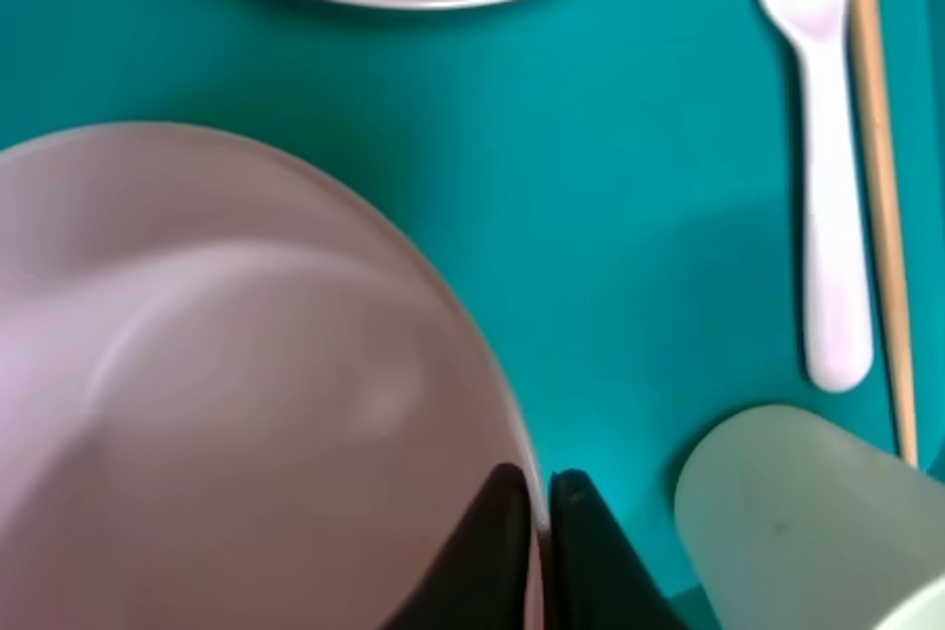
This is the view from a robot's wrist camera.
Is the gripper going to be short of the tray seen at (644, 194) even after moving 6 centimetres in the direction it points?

Yes

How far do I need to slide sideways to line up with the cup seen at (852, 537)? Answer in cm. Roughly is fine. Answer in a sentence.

Lining my fingers up with the cup seen at (852, 537) takes a sideways move of 7 centimetres right.

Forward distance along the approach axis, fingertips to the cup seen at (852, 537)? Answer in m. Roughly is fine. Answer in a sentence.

Along the tool axis, the cup seen at (852, 537) sits beyond the tool tip by 0.03 metres.

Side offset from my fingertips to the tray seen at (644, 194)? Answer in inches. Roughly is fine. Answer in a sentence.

The lateral shift required before the jaws line up with the tray seen at (644, 194) is 1 inch right.

